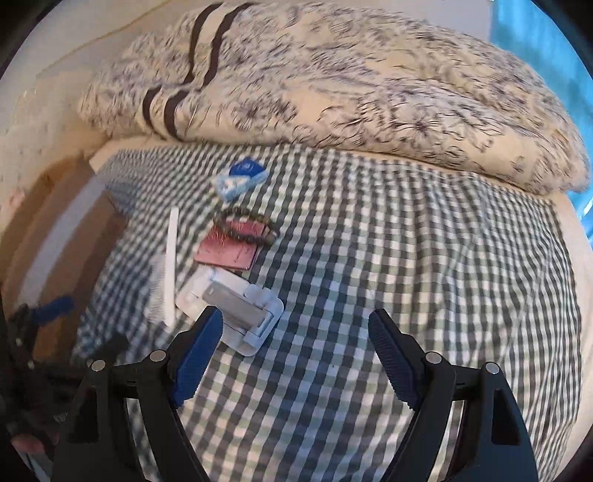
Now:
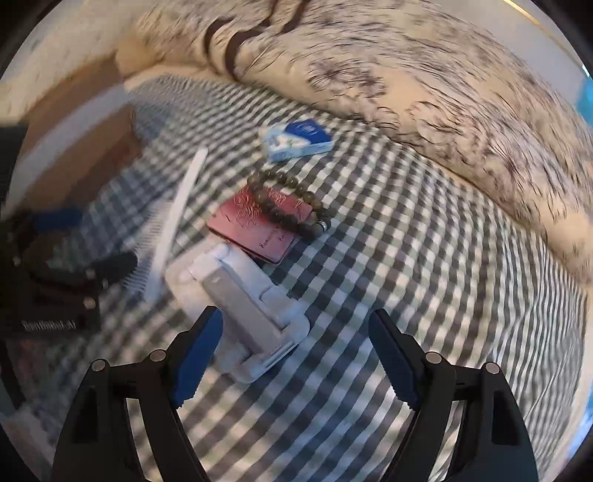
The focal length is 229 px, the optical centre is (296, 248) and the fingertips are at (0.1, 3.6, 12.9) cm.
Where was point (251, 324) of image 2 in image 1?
[242, 313]
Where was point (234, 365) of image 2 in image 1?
[239, 343]
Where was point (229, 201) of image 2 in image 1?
[205, 240]
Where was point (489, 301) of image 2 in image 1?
[427, 242]
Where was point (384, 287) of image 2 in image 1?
[330, 260]
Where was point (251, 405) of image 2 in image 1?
[259, 371]
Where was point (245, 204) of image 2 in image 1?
[217, 238]
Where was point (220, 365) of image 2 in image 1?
[230, 348]
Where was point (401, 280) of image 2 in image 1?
[342, 251]
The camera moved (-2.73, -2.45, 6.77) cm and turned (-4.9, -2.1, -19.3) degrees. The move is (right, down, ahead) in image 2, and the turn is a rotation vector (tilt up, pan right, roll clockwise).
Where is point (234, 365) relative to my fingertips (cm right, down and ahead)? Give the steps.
Match in image 1: (239, 343)
Lens distortion: too large to triangulate
Estimated depth ~ 12.5 cm
Right of the camera ~ -3.8 cm
Down from the camera ~ 7.2 cm
From the fingertips = (right, down, depth) - fingertips = (-3.8, 7.2, 12.5) - (0.1, 3.6, 12.9) = (-3.9, 3.6, -0.4) cm
Between the fingers? no
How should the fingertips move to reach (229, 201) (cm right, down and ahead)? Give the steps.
Match in image 1: (205, 240)
Lens distortion: small
Without the rotation = (205, 240) rotated by (4.9, 2.1, 19.3) degrees = (224, 193)
Shift in y = 193 - 201 = -8 px, too small to triangulate
Estimated depth ~ 18.5 cm
Right of the camera ~ -5.7 cm
Down from the camera ~ -3.9 cm
From the fingertips = (right, down, depth) - fingertips = (-5.7, -3.9, 18.5) - (0.1, 3.6, 12.9) = (-5.8, -7.5, 5.6) cm
Between the fingers? no
